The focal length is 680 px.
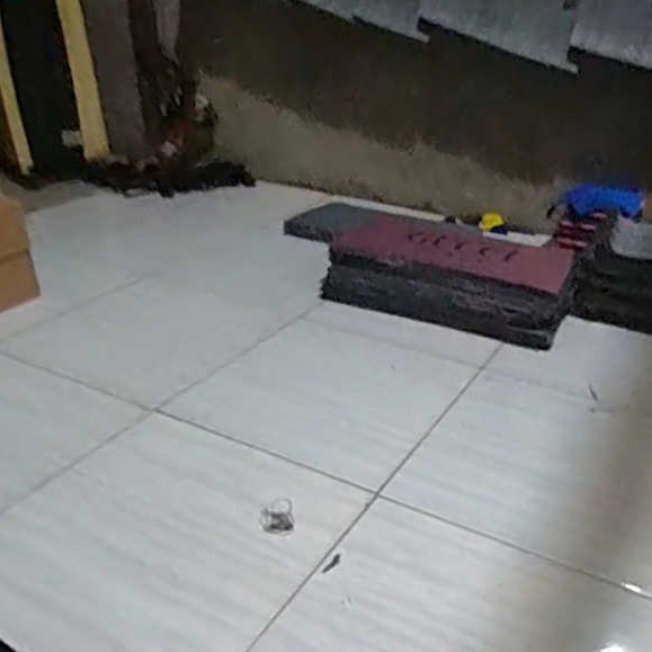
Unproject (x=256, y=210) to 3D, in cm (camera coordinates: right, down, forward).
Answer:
(-19.1, -33.1, 202.7)

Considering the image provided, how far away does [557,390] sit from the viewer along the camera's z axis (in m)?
1.14

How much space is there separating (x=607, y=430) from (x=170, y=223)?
4.639 ft

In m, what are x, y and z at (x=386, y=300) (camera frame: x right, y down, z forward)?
(0.135, -0.051, 1.430)

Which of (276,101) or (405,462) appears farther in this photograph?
(276,101)

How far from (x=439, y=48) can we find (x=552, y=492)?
1380 millimetres

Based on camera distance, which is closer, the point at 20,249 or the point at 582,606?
the point at 582,606

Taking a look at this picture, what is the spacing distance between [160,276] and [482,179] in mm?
970

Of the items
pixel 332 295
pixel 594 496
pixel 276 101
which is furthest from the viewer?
pixel 276 101

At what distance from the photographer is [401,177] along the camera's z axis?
2.22 m

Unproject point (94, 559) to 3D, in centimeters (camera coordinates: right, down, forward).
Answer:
(-27.4, 28.2, 83.5)

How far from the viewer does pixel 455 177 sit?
2081mm

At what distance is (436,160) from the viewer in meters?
2.13

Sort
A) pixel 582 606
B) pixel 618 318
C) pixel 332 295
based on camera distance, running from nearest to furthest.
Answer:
pixel 582 606 < pixel 618 318 < pixel 332 295

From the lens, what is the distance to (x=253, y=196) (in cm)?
213.0

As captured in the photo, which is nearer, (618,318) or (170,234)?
(618,318)

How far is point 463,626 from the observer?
705 mm

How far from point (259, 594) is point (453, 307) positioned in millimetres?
763

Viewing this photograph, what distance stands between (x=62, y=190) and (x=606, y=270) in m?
1.69

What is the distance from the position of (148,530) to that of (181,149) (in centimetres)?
183.9

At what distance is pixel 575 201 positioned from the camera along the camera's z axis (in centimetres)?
183.8

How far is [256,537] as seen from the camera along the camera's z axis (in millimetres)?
846

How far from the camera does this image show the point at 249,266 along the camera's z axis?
5.935 feet
